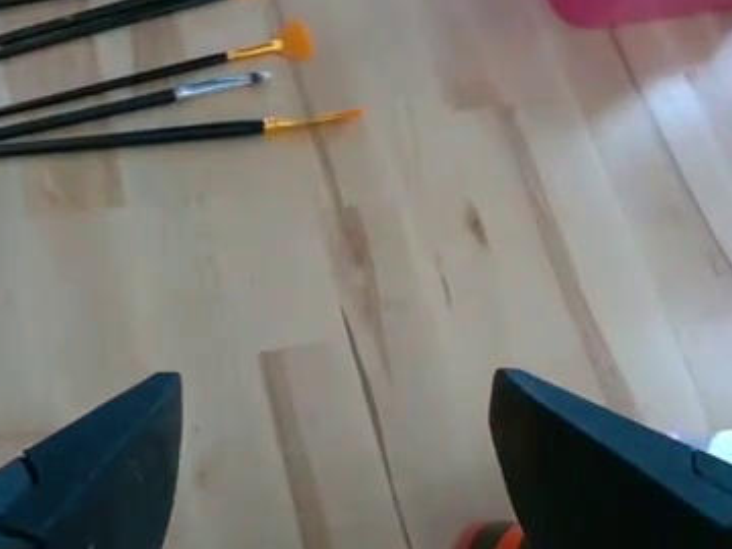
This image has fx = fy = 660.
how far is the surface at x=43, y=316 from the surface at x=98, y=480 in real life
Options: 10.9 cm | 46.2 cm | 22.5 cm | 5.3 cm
22.5 cm
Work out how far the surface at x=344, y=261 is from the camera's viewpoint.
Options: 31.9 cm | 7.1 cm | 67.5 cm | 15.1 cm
31.9 cm
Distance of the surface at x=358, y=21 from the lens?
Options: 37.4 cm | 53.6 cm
37.4 cm
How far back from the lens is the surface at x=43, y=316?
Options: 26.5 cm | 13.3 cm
26.5 cm
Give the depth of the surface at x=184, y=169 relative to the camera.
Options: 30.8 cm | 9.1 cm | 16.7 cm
30.8 cm
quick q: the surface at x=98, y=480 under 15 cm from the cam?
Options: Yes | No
Yes
